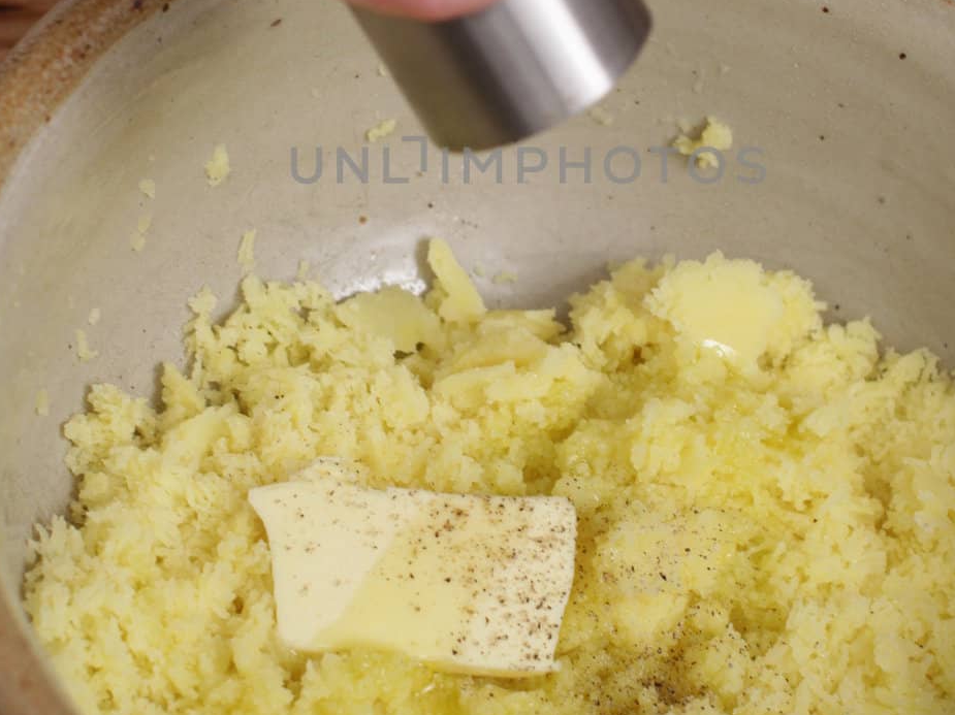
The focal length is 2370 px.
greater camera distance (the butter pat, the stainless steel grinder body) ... The butter pat.
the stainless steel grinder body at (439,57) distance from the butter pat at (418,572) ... 12.4 cm.
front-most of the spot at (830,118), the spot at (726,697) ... The spot at (726,697).
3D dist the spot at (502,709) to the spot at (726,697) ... 4.5 cm.
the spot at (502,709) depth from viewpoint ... 46.7 cm.
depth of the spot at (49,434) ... 47.9 cm.
